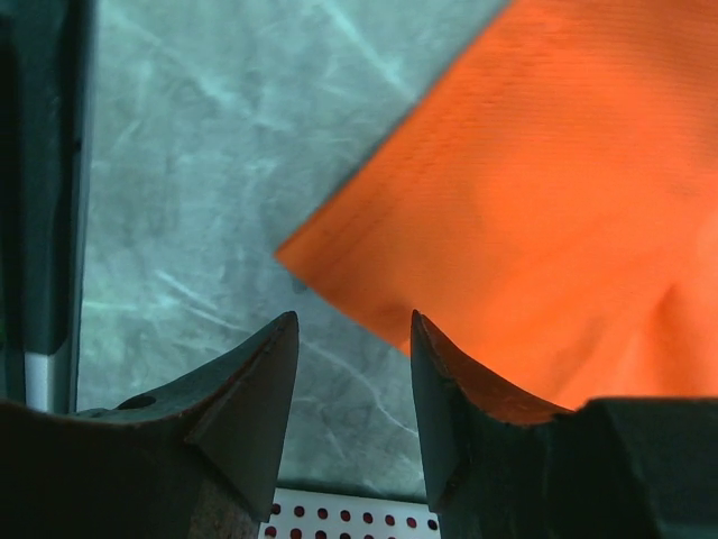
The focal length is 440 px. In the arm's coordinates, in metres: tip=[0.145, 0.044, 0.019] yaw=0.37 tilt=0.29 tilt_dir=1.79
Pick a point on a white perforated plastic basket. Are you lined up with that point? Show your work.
White perforated plastic basket: at (307, 515)
Spot straight below the gripper: (351, 299)
Gap right in the image ~ -0.023 m
Gap up in the image ~ -0.119 m
Image right, in the arm's axes = (cos(yaw), sin(yaw)) = (cos(0.37), sin(0.37)) = (0.932, 0.362)
Image up, in the arm's axes = (-sin(yaw), cos(yaw)) = (-0.362, 0.932)
Move = gap right * image right + gap up * image up = -0.023 * (0.932, 0.362) + (-0.119) * (-0.362, 0.932) = (0.022, -0.119) m
New position = tip + move = (0.145, 0.044) + (0.022, -0.119) = (0.167, -0.075) m
Length of the move = sqrt(0.022**2 + (-0.119)**2) = 0.121 m
Lined up (within 0.02 m)? 0.121 >= 0.02, so no
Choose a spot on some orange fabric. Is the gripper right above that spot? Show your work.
Orange fabric: at (536, 210)
Spot straight below the gripper: (351, 299)
Gap right in the image ~ 0.060 m
Gap up in the image ~ 0.036 m
Image right, in the arm's axes = (cos(yaw), sin(yaw)) = (cos(0.37), sin(0.37)) = (0.932, 0.362)
Image up, in the arm's axes = (-sin(yaw), cos(yaw)) = (-0.362, 0.932)
Move = gap right * image right + gap up * image up = 0.060 * (0.932, 0.362) + 0.036 * (-0.362, 0.932) = (0.043, 0.055) m
New position = tip + move = (0.145, 0.044) + (0.043, 0.055) = (0.188, 0.099) m
Length of the move = sqrt(0.043**2 + 0.055**2) = 0.070 m
Lined up (within 0.02 m)? 0.070 >= 0.02, so no
